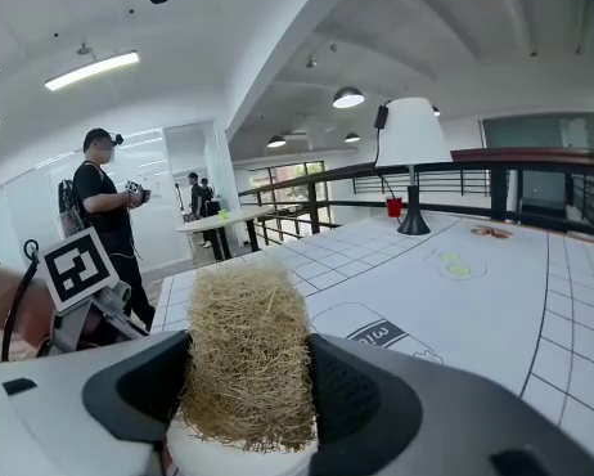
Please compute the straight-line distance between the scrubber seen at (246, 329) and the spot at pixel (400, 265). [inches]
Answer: 14.7 in
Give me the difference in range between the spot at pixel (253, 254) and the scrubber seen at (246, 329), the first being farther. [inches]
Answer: 18.8 in
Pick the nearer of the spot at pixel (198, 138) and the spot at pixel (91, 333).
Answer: The spot at pixel (91, 333)
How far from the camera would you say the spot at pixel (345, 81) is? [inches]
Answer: 154.8 in
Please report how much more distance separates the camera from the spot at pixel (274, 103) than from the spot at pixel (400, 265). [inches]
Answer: 152.1 in
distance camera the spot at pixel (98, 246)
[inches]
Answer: 4.7 in
